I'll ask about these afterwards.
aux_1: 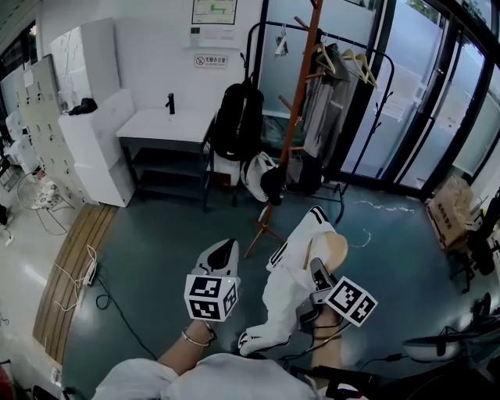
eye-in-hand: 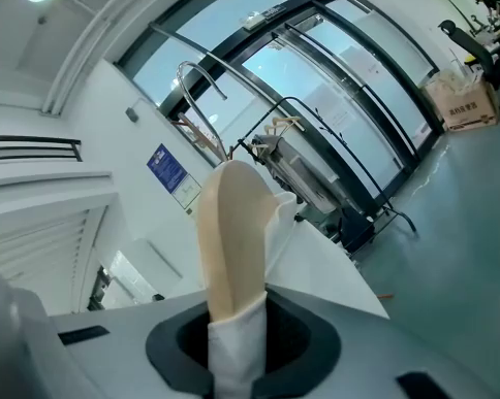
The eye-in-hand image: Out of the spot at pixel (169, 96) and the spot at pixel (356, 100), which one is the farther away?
spot at pixel (169, 96)
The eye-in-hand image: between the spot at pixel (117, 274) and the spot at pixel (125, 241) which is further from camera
spot at pixel (125, 241)
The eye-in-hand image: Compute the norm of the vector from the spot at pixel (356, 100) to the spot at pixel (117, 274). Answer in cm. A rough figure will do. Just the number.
324
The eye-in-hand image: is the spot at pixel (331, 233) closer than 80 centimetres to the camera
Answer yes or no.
No.
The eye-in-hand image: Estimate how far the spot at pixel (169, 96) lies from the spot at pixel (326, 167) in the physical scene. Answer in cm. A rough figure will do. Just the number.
201
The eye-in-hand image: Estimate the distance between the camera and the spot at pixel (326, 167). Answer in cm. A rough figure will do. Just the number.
155
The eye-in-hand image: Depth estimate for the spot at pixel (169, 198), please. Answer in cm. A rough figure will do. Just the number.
149
